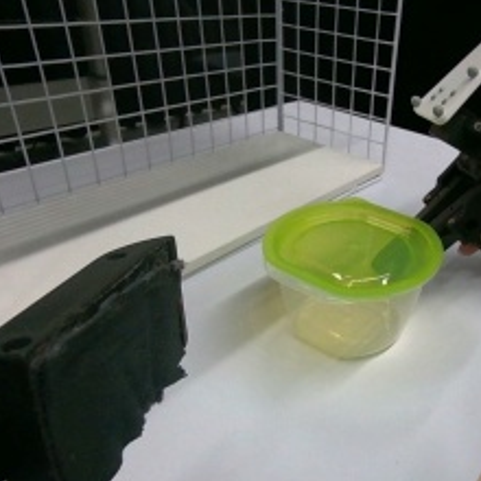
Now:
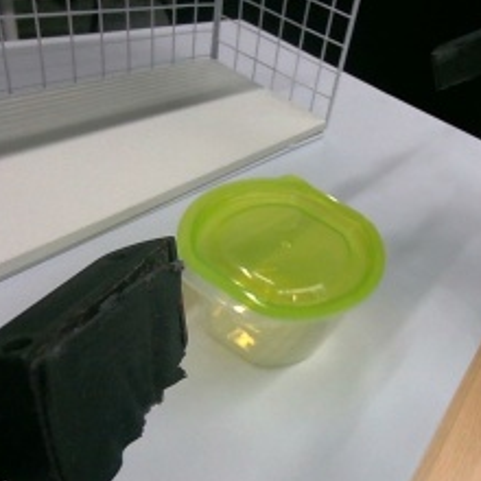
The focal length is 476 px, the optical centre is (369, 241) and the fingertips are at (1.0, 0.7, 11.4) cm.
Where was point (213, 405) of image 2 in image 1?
[300, 397]
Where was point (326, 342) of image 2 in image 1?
[402, 335]
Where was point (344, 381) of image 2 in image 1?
[422, 369]
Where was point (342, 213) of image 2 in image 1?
[398, 219]
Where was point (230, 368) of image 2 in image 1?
[316, 364]
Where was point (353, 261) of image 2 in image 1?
[413, 251]
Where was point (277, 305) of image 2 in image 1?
[350, 290]
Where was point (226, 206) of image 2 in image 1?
[299, 226]
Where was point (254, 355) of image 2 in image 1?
[338, 350]
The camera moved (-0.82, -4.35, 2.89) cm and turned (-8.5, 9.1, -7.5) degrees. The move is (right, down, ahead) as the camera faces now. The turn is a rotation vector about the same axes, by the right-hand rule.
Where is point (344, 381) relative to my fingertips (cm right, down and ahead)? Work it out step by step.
Same point in image 1: (422, 369)
Lens distortion: small
Corrected for the turn = (422, 369) rotated by (8.5, -9.1, 7.5) degrees = (334, 296)
Disparity in y = 296 - 381 = -85 px
Pixels from centre = 296 - 241 = 55 px
Depth = (focal length * move down - pixels from centre * move ahead) / disparity = (476 * (-4.35) - 55 * 2.89) / (-85) = (-2070.6 - 158.95) / (-85) = -2229.55 / (-85) = 26.2 cm
Right of the camera = (x - centre x) * depth / focal length = (344 - 369) * 26.2 / 476 = -1.4 cm
Down from the camera = (y - centre y) * depth / focal length = (381 - 241) * 26.2 / 476 = 7.7 cm
Offset = (right, down, depth) - fingertips = (-1.4, 7.7, 26.2) - (1.0, 0.7, 11.4) = (-2.4, 7.0, 14.8) cm
Between the fingers? no
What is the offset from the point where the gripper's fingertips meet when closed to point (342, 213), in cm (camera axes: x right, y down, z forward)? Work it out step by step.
Same point in image 1: (398, 219)
Lens distortion: small
Corrected for the turn = (398, 219) rotated by (8.5, -9.1, 7.5) degrees = (330, 146)
Disparity in y = 146 - 213 = -67 px
Pixels from centre = 146 - 241 = -95 px
Depth = (focal length * move down - pixels from centre * move ahead) / disparity = (476 * (-4.35) - (-95) * 2.89) / (-67) = (-2070.6 - (-274.55)) / (-67) = -1796.05 / (-67) = 26.8 cm
Right of the camera = (x - centre x) * depth / focal length = (342 - 369) * 26.8 / 476 = -1.5 cm
Down from the camera = (y - centre y) * depth / focal length = (213 - 241) * 26.8 / 476 = -1.6 cm
Offset = (right, down, depth) - fingertips = (-1.5, -1.6, 26.8) - (1.0, 0.7, 11.4) = (-2.5, -2.3, 15.4) cm
Between the fingers? no
